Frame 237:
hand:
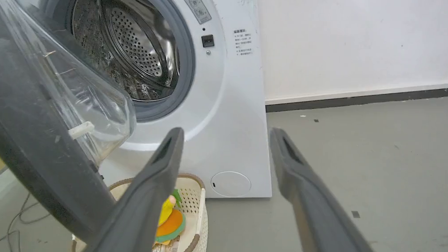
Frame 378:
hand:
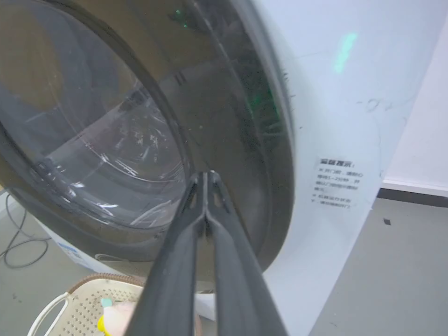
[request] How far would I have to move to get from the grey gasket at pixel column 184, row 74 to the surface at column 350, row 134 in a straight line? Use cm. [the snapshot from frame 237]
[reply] About 70.3 cm apart.
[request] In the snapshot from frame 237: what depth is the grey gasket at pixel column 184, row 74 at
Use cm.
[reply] About 45.9 cm.
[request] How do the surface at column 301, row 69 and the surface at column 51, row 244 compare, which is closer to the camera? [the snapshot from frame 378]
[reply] The surface at column 301, row 69 is nearer the lens.
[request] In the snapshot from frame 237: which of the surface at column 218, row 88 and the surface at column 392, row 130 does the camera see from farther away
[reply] The surface at column 392, row 130 is further away.
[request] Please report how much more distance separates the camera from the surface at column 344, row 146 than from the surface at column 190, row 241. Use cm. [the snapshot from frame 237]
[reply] 20.6 cm behind.
